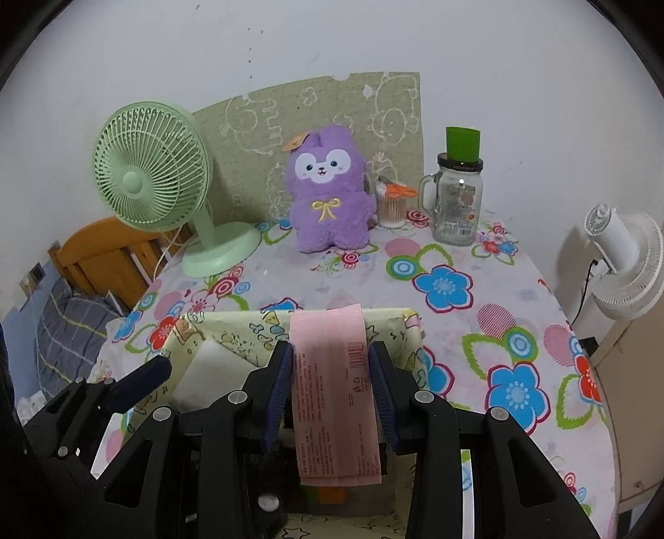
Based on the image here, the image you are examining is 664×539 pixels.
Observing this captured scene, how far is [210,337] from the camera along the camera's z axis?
208mm

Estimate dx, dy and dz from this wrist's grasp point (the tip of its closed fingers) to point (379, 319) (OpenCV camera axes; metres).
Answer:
(0.033, -0.012, 0.046)

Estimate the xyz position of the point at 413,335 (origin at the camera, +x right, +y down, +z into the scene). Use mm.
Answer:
(53, 33, 156)

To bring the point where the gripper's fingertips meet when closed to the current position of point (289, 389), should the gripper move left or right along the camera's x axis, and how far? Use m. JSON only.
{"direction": "left", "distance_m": 0.020}

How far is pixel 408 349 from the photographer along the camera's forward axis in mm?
155

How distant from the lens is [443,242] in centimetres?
38.7

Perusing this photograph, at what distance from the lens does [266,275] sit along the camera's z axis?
0.393m

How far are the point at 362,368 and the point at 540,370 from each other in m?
0.233

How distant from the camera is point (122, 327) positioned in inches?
13.58

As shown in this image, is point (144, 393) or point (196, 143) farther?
point (196, 143)

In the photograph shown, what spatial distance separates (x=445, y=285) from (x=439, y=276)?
0.020m

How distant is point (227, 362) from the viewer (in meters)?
0.198

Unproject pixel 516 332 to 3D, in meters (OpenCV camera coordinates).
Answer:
(0.219, 0.057, 0.239)

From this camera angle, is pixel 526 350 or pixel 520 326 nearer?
pixel 526 350

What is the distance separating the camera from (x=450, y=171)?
0.314 meters

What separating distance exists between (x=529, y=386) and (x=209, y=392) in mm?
299

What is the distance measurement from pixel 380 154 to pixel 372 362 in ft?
1.420

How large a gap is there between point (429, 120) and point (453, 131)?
0.129 m

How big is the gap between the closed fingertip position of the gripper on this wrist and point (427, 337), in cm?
17.1

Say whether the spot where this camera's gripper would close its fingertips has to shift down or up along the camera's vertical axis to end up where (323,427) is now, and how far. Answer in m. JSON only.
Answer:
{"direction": "down", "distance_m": 0.029}

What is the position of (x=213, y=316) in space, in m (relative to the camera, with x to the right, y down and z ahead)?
(-0.095, 0.027, 0.193)

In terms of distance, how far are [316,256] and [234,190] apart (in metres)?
0.263

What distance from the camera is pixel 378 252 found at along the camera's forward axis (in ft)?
1.290

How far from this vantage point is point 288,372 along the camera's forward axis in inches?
4.24

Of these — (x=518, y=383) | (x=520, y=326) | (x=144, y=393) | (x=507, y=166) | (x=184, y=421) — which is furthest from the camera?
(x=507, y=166)

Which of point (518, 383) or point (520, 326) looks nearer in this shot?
point (518, 383)

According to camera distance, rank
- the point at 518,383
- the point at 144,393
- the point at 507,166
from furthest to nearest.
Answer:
1. the point at 507,166
2. the point at 518,383
3. the point at 144,393
